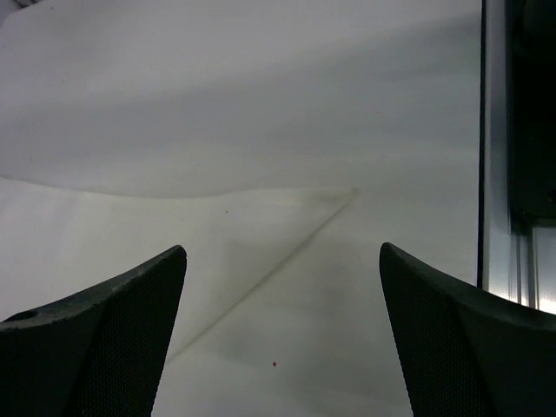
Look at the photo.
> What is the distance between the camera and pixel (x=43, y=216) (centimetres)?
Estimated at 31 cm.
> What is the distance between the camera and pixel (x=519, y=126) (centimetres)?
Estimated at 16 cm.
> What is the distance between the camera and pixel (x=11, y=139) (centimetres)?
Estimated at 40 cm.
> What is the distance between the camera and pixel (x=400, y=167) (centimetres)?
Estimated at 19 cm.
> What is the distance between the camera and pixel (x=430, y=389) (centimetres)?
Estimated at 10 cm.
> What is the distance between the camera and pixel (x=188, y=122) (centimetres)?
Estimated at 28 cm.
